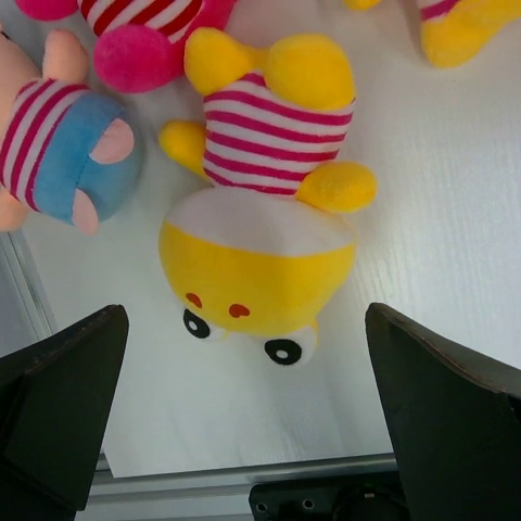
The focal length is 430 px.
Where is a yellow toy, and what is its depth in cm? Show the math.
Position in the image: (256, 249)
Edges: (257, 336), (274, 45)
Span in the image = √((274 - 257)² + (336 - 45)²) = 291 px
True span ≈ 15.6 cm
Distance = focal length × true span / span in the image = 430 × 15.6 / 291 = 23.1 cm
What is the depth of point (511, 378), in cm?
8.2
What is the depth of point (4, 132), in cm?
25.4
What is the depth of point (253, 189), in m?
0.238
